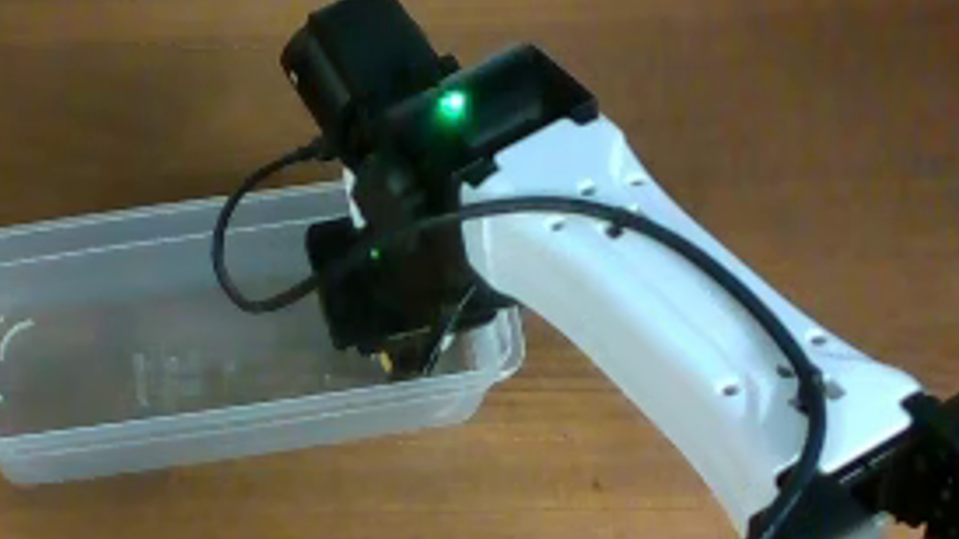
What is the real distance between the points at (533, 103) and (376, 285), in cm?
18.3
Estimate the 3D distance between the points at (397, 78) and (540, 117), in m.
0.10
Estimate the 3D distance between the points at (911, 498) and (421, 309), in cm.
28.7
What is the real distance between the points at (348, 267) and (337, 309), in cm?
2.2
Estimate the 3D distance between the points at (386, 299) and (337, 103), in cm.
11.4
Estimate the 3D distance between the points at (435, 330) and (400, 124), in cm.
19.1
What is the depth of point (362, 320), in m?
0.78
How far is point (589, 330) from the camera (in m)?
0.57
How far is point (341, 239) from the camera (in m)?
0.79
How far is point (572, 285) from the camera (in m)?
0.57
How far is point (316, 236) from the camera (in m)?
0.79
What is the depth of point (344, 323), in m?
0.78
